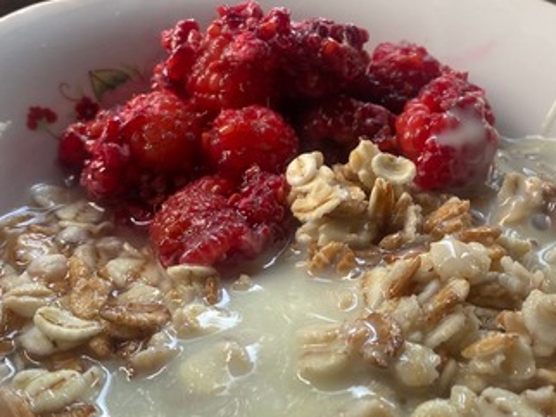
Estimate how far from the lens the raspberry at (220, 222) is. Use cm. Answer: 27 centimetres
How far into the scene is the point at (270, 40), counting from the camera? Use cm. Answer: 29 centimetres
How far away from the viewer does the oatmeal at (322, 310) sit? Use cm. Answer: 26 centimetres
How much is the distance from the point at (309, 2) to the oatmeal at (322, 310)? Use cm. Answer: 8 centimetres
